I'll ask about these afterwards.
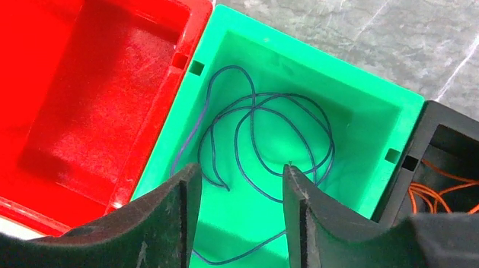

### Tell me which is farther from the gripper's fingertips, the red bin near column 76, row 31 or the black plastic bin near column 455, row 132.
The red bin

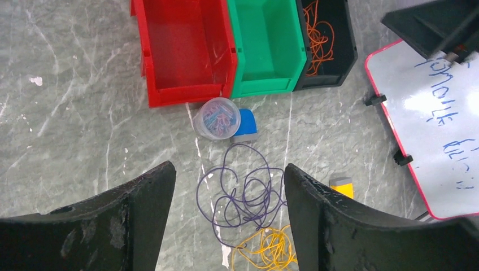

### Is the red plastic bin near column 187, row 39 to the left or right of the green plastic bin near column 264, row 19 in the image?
Left

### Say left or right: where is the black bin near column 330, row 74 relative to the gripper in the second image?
Right

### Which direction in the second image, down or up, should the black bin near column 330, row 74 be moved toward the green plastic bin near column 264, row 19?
Up

